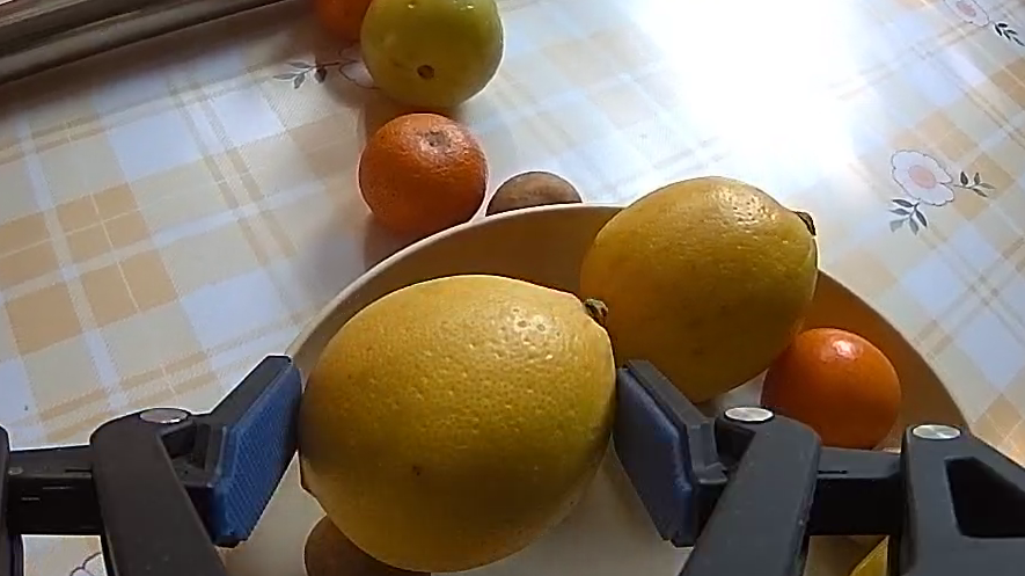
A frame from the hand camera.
Prompt: i need the depth for the cream plate seen at column 600, row 560
(in inches)
Response: 7.5

Prompt: If I'm looking through this camera, how far away is the yellow-green fruit seen at column 433, row 21? (in inches)
Response: 10.8

Prompt: Edge to edge, how wide is the lemon seen at column 459, row 402? (in inches)
Response: 2.0

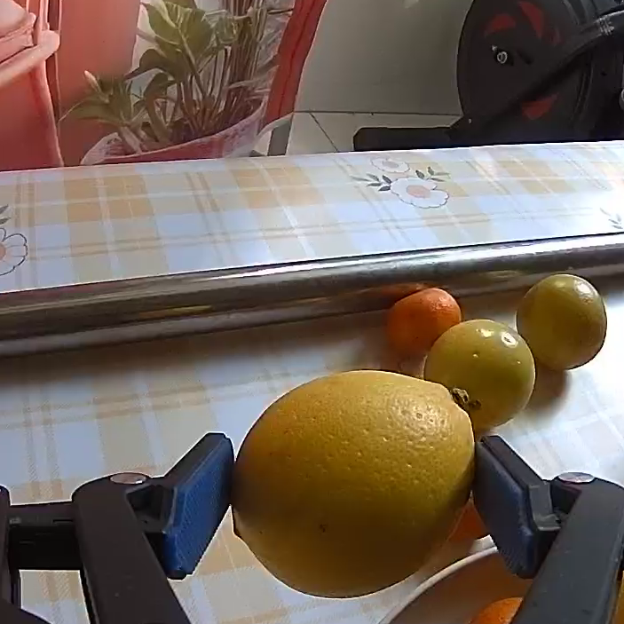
Prompt: i need the depth for the lemon seen at column 354, row 472
(in inches)
Response: 4.9

Prompt: If I'm looking through this camera, how far away is the exercise bike seen at column 562, row 56? (in inches)
Response: 43.9

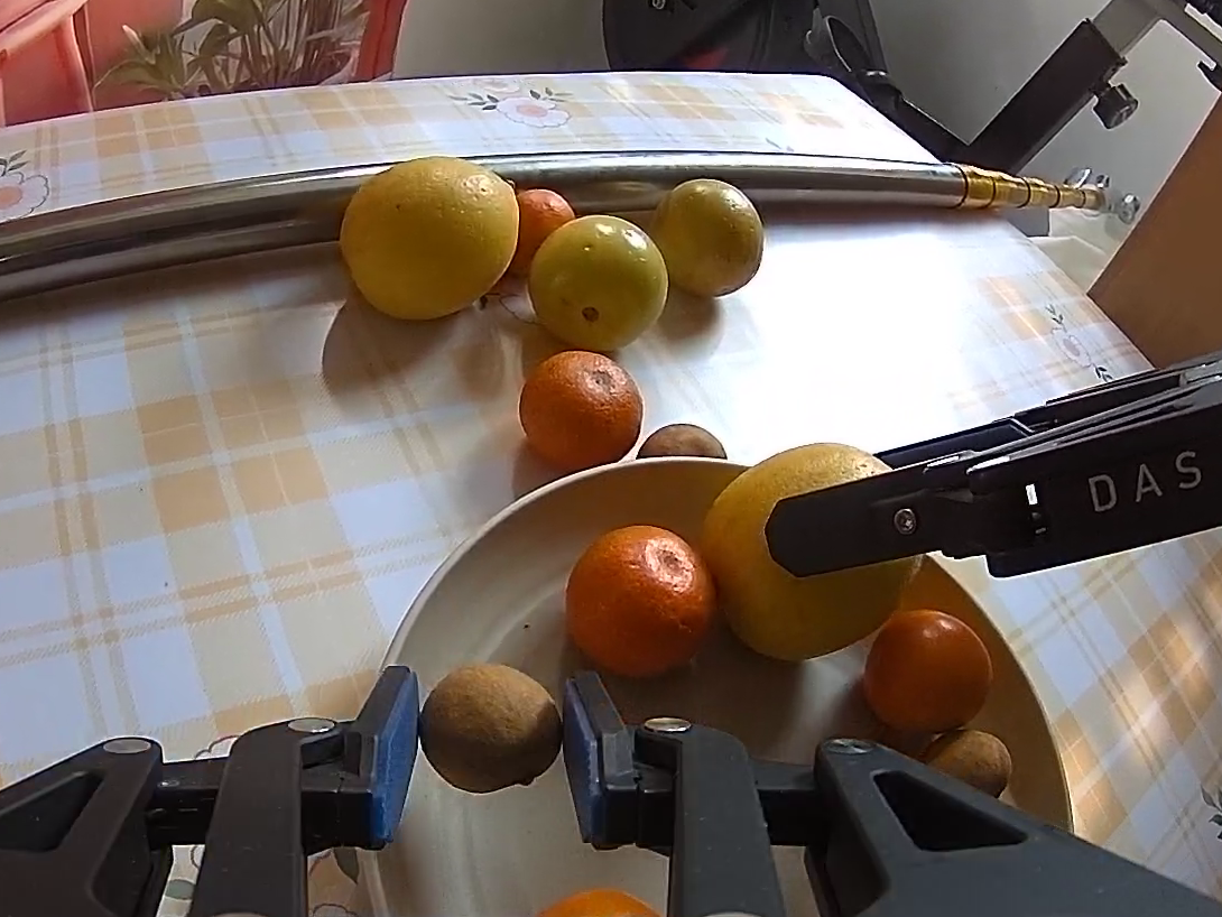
Prompt: i need the depth for the small brown fruit seen at column 491, row 730
(in inches)
Response: 5.1

Prompt: If I'm looking through this camera, how far away is the lemon seen at column 429, row 234? (in inches)
Response: 10.0

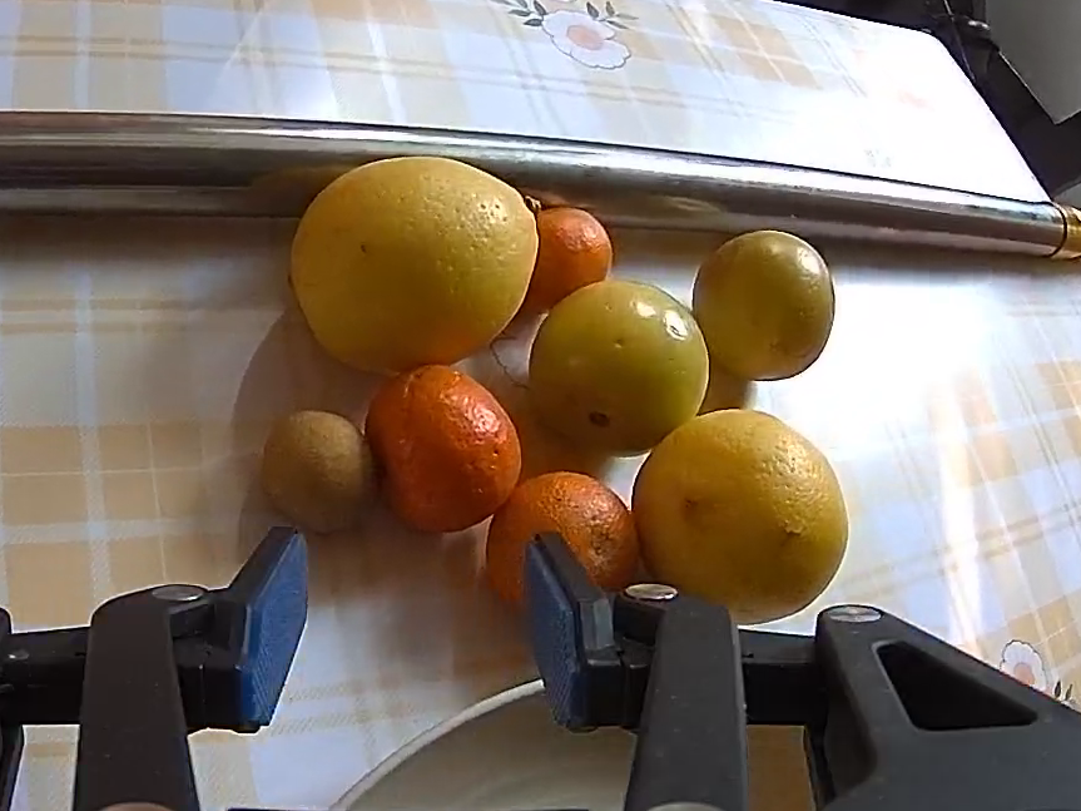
Prompt: i need the depth for the large yellow lemon seen at column 411, row 258
(in inches)
Response: 8.5

Prompt: If I'm looking through this camera, how far away is the small dimpled orange tangerine seen at column 445, row 440? (in inches)
Response: 8.2

